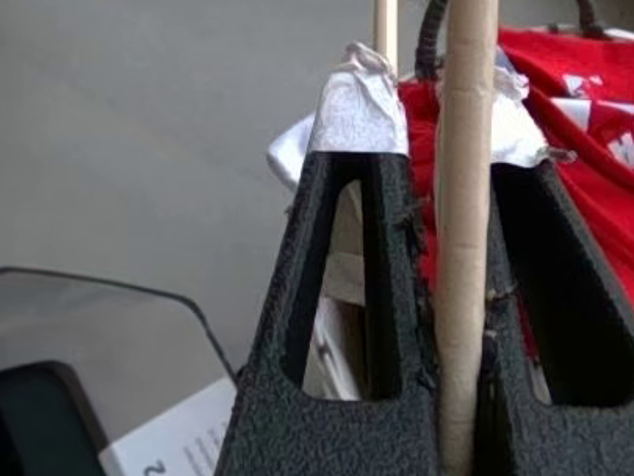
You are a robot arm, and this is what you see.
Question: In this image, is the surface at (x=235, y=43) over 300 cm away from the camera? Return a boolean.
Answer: False

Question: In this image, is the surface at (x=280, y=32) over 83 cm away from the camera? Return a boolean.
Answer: True

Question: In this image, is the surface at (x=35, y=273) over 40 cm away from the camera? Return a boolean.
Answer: True

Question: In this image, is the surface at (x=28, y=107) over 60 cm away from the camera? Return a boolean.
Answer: True

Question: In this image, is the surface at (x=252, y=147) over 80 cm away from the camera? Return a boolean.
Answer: True

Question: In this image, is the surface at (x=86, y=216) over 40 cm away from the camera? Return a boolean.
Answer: True

